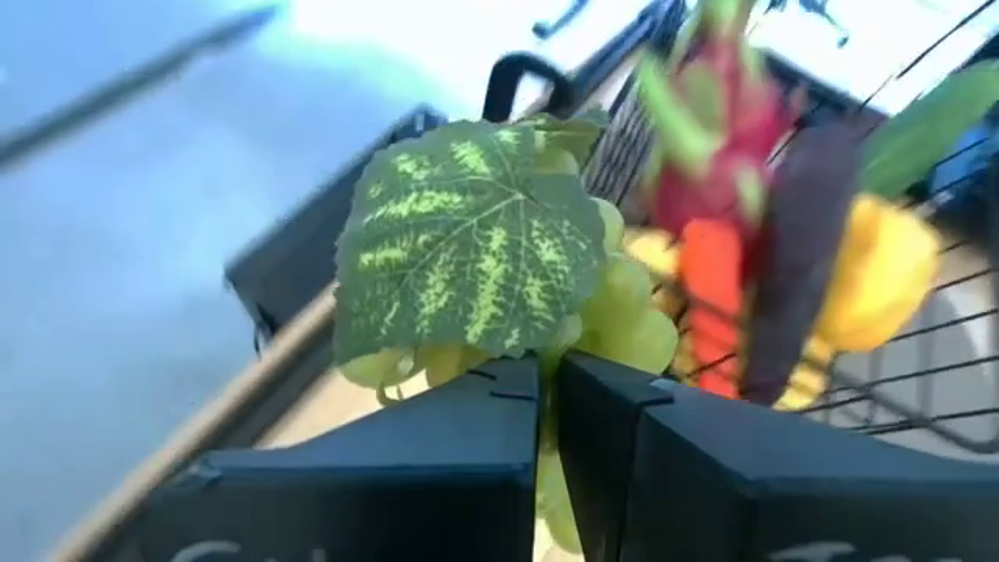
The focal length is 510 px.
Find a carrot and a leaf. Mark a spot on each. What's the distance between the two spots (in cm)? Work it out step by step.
Carrot: pixel (712, 242), depth: about 28.0 cm
Leaf: pixel (470, 252), depth: about 10.1 cm
Offset across the image: about 12.4 cm
Depth offset = 28.0 - 10.1 = 17.9 cm
Total distance = sqrt(offset across the image^2 + depth offset^2) = sqrt(12.4^2 + 17.9^2) = 21.8 cm
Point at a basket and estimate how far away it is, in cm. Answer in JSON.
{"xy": [910, 392], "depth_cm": 36.9}
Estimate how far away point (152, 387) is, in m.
0.954
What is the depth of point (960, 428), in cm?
36.0
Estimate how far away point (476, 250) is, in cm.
10.1
